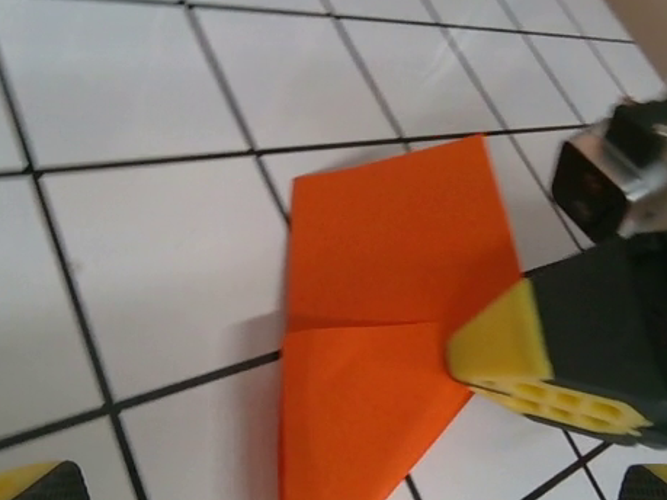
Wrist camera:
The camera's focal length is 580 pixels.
Checking: how far is the paper at (377, 367) from my camera right now?
Approximately 21.2 centimetres.
Report the depth difference of pixel (613, 198) with respect to pixel (574, 388).
Pixel (613, 198) is 5.7 centimetres farther back.
Report the depth value at pixel (119, 387).
The depth is 20.1 centimetres.
Is the camera more than 70 centimetres away from pixel (239, 103)? (Y/N)
N
How far away does pixel (272, 359) sit from the point where this was shot?
Approximately 23.3 centimetres.
What distance separates pixel (544, 182) from the camera?
39.0 centimetres from the camera.
Please report the distance between the lens and pixel (143, 226).
I'd say 23.8 centimetres.
